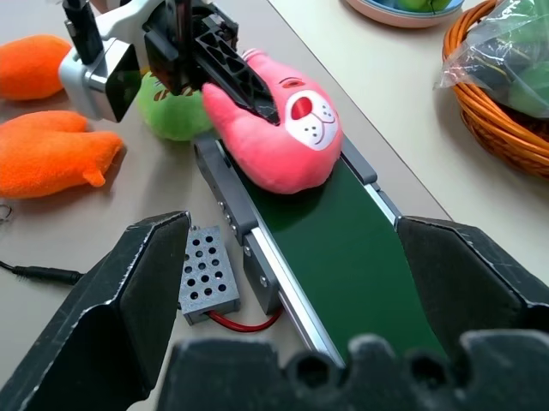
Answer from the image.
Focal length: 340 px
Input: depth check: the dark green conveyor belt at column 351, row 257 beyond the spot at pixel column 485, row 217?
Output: no
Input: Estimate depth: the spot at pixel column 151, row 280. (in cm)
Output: 7.1 cm
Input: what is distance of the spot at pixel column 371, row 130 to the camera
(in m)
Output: 0.351 m
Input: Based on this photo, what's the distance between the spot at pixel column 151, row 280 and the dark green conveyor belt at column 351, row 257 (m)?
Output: 0.155 m
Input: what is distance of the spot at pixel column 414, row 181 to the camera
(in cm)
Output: 31.9 cm
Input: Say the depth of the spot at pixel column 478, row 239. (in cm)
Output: 7.2 cm
